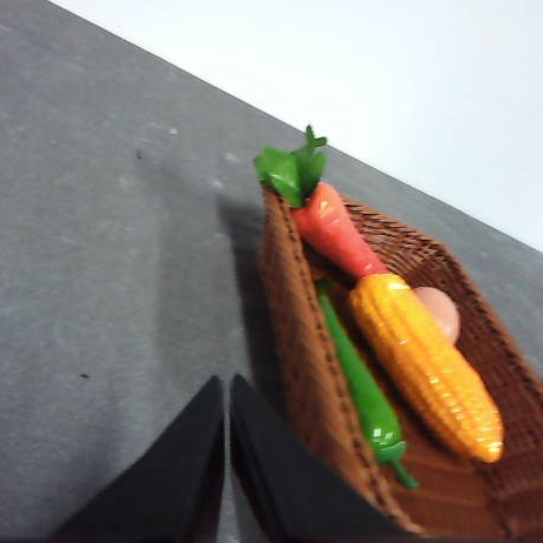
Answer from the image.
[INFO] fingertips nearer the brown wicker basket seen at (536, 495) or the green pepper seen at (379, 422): The green pepper
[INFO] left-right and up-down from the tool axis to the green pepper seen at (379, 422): 3.1 inches to the right; 4.2 inches down
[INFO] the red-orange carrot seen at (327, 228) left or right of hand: Right
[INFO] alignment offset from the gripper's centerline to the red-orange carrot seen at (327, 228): 2.8 inches to the right; 1.7 inches down
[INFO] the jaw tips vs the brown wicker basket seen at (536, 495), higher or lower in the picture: Higher
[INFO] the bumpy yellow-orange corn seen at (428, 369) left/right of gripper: Right
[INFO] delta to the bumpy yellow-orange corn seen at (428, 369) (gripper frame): 4.8 inches to the right; 4.2 inches down; 7.2 inches forward
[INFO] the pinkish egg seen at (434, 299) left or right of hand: Right
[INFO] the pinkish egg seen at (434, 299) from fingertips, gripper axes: 6.2 inches to the right; 3.9 inches down; 10.6 inches forward
